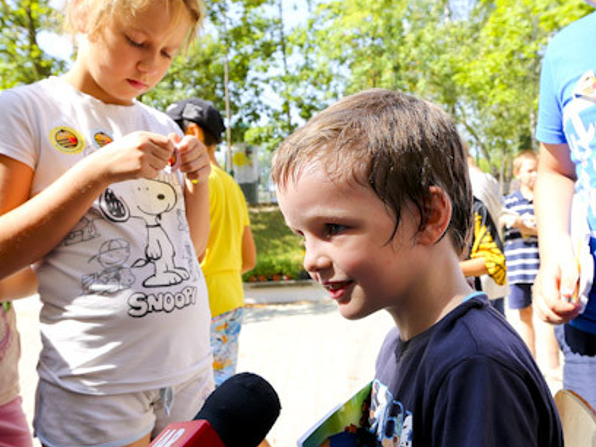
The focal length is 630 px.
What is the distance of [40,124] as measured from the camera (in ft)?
7.11

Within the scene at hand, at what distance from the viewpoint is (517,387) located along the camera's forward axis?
49.6 inches

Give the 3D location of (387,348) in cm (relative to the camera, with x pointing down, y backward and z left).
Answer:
(35, -177, -26)

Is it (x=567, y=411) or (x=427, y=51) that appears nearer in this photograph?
(x=567, y=411)

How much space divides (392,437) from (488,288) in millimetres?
4355

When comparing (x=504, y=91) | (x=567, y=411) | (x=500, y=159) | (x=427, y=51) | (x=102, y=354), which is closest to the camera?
(x=567, y=411)

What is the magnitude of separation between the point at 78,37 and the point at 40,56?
9561 millimetres

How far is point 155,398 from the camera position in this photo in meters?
2.26

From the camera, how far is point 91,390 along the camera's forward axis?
2.09m

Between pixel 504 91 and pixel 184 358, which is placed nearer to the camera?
pixel 184 358

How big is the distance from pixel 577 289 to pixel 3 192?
1.80 m

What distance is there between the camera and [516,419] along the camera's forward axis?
1216 mm

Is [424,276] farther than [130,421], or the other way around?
[130,421]

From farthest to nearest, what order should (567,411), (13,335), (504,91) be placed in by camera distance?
(504,91), (13,335), (567,411)

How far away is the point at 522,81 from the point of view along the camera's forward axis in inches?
895

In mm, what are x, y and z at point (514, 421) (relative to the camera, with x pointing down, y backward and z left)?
(393, -1212, -432)

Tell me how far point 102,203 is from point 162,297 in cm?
37

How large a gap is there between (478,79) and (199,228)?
1430cm

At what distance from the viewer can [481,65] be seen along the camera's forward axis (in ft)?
50.7

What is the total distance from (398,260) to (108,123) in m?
1.24

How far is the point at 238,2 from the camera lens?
11965 millimetres

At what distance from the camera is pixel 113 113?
7.66ft

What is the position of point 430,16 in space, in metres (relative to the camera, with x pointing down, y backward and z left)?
(-7.91, -24.01, -5.15)
